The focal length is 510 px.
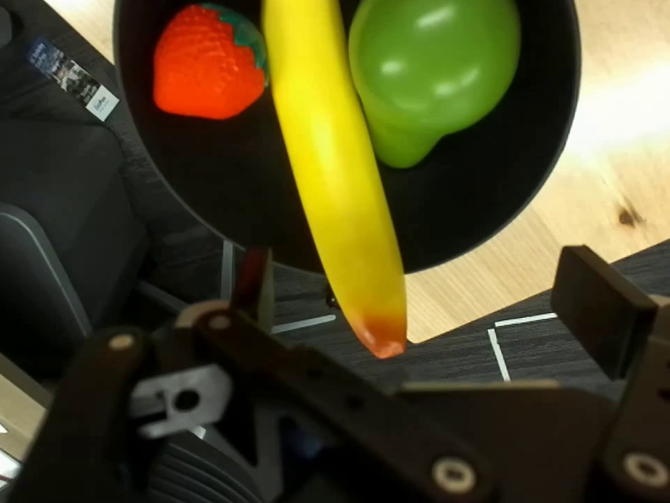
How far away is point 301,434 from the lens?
9.0 cm

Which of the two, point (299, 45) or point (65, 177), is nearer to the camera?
point (299, 45)

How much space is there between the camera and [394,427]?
0.256ft

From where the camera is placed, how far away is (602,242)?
0.293 m

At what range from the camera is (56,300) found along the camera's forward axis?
1067 mm

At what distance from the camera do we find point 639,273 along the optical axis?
56.30 inches

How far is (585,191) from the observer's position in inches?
10.79

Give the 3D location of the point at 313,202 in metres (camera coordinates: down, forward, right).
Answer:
(-0.022, 0.226, -0.010)

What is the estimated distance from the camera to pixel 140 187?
139.7 centimetres

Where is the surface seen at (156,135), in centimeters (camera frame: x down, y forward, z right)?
(-5.3, 23.0, -8.1)

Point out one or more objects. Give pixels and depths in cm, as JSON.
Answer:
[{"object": "red strawberry", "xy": [197, 70], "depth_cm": 19.1}, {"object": "banana", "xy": [329, 154], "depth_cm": 21.6}, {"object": "green pear", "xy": [434, 63], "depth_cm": 17.8}]

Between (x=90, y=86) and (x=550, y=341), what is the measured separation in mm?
1536

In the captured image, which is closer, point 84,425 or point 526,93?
point 84,425

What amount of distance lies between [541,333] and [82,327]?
1339mm

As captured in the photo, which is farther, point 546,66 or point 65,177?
point 65,177

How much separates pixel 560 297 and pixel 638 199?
150mm

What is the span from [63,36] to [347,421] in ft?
4.391

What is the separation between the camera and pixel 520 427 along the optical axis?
0.088 metres
